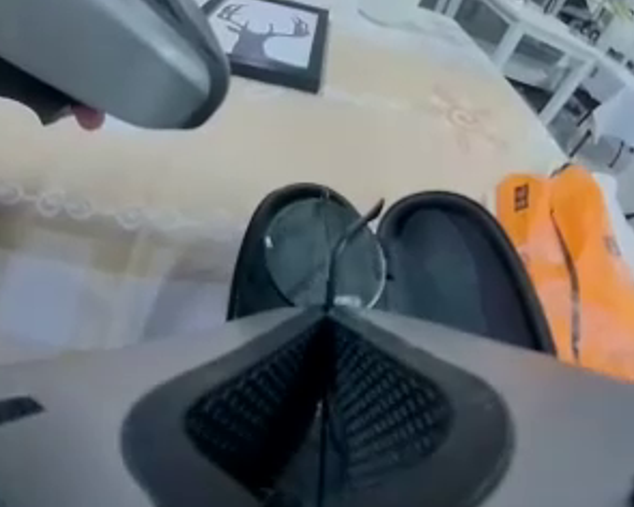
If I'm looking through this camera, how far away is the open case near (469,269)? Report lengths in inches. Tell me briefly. 7.1 in.
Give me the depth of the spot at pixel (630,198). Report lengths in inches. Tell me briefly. Approximately 73.2 in.
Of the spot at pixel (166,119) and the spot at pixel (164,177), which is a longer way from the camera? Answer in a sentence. The spot at pixel (164,177) sits farther back.
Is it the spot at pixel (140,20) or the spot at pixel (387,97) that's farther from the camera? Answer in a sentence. I'd go with the spot at pixel (387,97).
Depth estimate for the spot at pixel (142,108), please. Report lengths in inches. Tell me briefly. Estimated at 2.9 in.
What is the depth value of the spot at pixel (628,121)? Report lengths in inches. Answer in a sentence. I'd estimate 59.8 in.
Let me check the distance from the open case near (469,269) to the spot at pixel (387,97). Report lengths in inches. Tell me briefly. About 8.2 in apart.
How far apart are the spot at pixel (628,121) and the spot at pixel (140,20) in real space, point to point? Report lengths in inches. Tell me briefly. ~106.2 in
